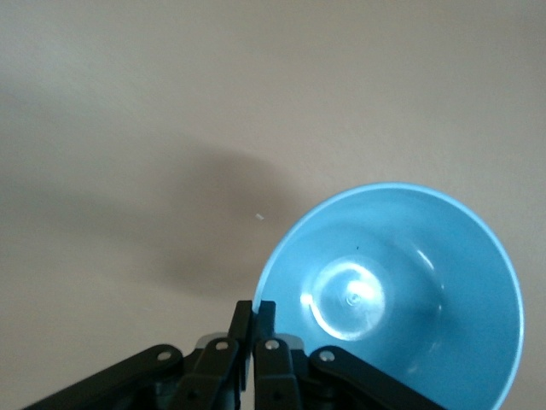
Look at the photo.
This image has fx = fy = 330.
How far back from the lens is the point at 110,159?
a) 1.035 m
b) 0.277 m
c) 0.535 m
b
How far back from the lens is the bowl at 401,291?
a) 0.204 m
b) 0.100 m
a
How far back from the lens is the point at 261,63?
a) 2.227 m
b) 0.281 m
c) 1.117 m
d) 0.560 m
b
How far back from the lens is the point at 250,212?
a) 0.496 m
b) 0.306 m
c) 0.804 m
b
